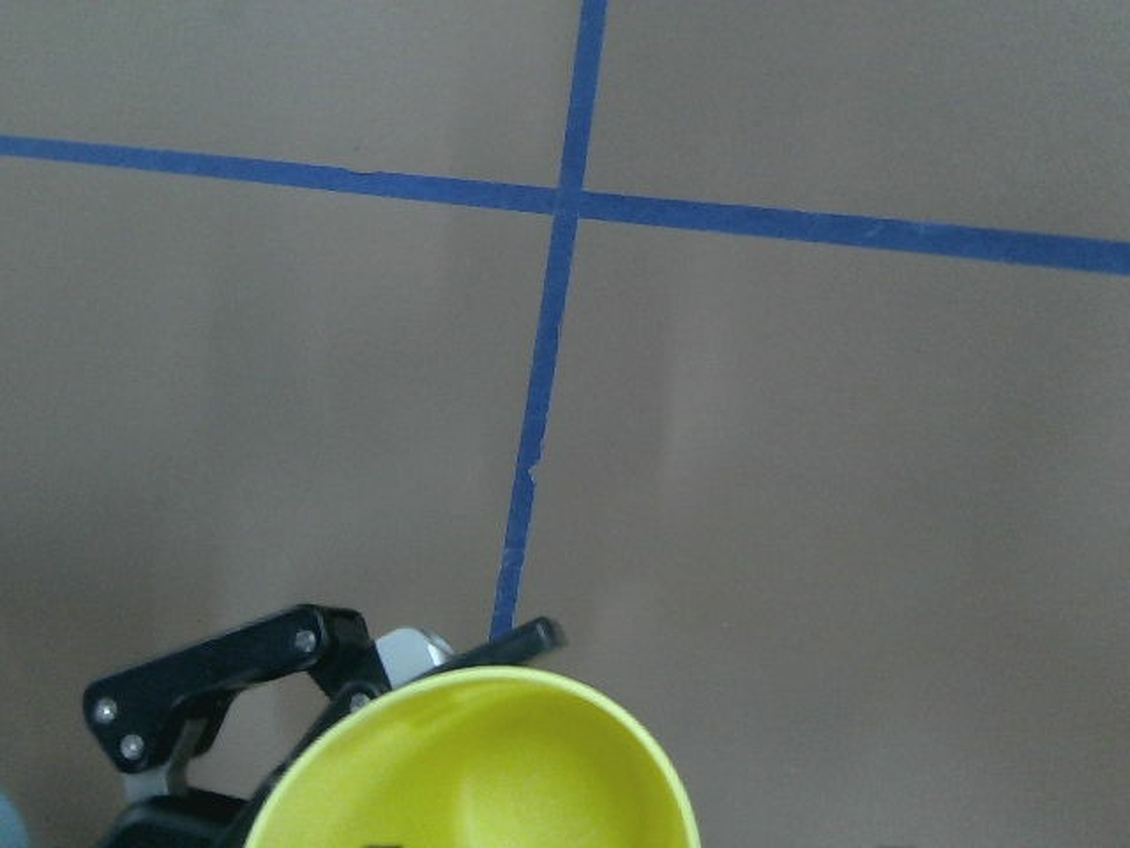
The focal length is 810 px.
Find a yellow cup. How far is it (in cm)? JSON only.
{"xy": [477, 758], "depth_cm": 19.0}
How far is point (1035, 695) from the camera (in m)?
0.264
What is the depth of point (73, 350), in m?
0.414
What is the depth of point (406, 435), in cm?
34.4
